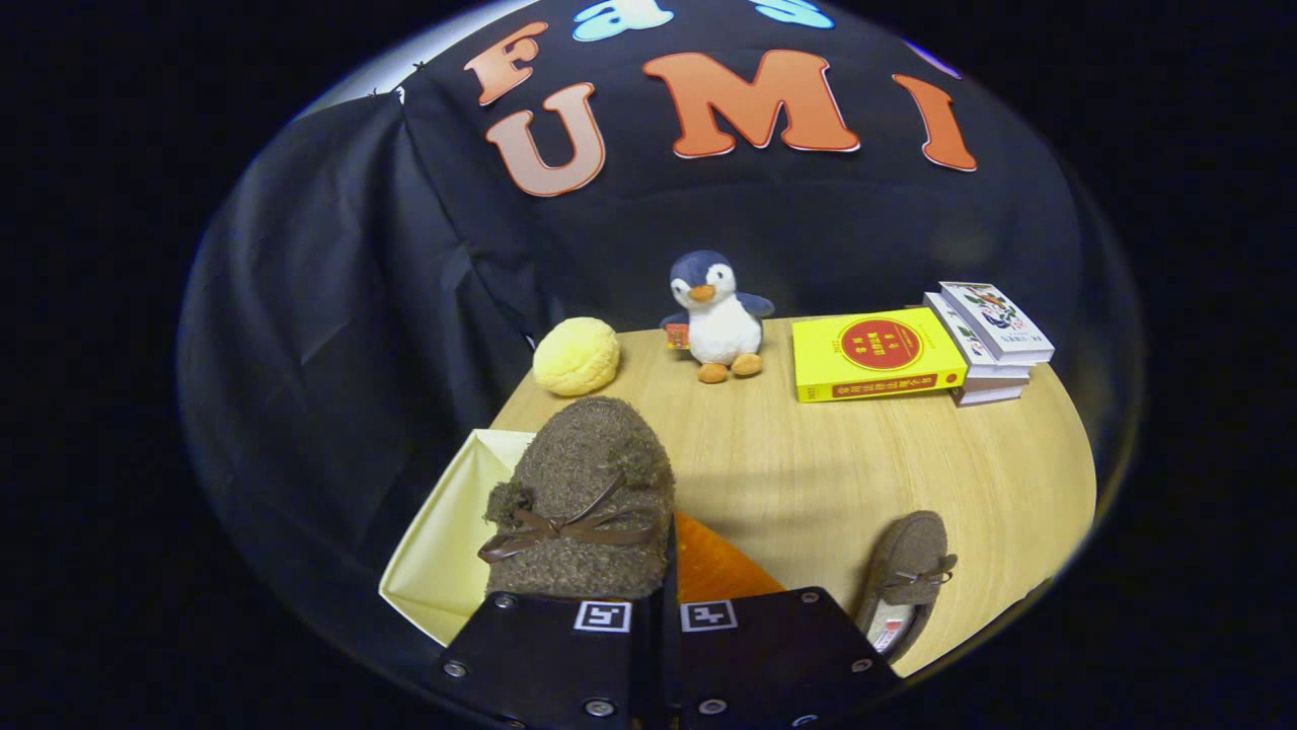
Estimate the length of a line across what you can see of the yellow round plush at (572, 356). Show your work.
Actual size ≈ 15.4 cm
Edges: (533, 356), (619, 356)
Size in the image = 619 - 533 = 86 px
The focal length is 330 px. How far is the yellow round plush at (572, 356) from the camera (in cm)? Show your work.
Distance from the camera = focal length · actual size / size in the image = 330 · 15.4 / 86 = 59.1 cm
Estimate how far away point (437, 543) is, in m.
0.248
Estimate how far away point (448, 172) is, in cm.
64.0
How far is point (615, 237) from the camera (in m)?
0.717
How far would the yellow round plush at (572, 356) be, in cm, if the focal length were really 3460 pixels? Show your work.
Distance from the camera = focal length · actual size / size in the image = 3460 · 15.4 / 86 = 619.6 cm
